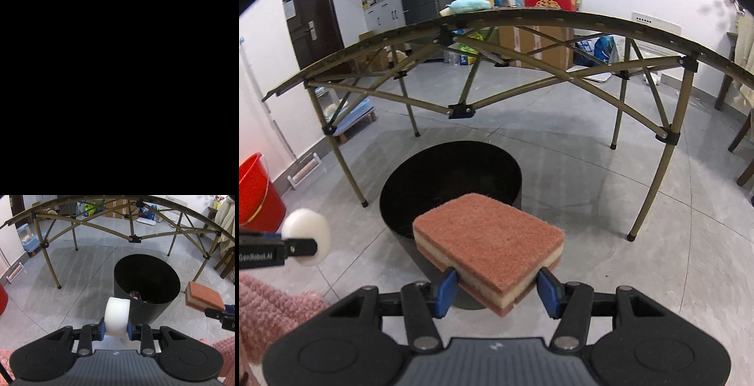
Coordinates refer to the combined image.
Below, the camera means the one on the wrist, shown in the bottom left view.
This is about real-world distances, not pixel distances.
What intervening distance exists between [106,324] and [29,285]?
0.828 m

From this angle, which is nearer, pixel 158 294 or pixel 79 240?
pixel 158 294

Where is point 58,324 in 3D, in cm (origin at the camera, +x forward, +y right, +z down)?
(49.5, -30.4, 16.2)

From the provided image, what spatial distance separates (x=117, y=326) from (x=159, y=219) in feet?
6.927

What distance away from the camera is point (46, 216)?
0.274 m

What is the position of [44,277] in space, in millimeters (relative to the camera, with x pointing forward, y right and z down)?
(679, -538, -114)

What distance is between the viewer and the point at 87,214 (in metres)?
1.597

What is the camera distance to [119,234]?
0.370 m

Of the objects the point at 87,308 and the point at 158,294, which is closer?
the point at 158,294

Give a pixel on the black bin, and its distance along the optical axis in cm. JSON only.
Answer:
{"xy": [147, 289], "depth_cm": 51.4}

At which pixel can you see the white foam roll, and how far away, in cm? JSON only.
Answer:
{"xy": [117, 315], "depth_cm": 12.9}

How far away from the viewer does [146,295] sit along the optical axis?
1.785 feet

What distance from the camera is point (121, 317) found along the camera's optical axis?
129 mm

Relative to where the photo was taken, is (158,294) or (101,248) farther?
(101,248)

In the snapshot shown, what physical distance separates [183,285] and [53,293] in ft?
2.895

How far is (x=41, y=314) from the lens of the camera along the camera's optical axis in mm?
517

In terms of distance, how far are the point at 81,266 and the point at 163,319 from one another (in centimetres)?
64.6

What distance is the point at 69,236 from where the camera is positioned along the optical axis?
107.8cm

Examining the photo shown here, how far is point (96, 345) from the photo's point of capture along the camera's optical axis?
0.452m
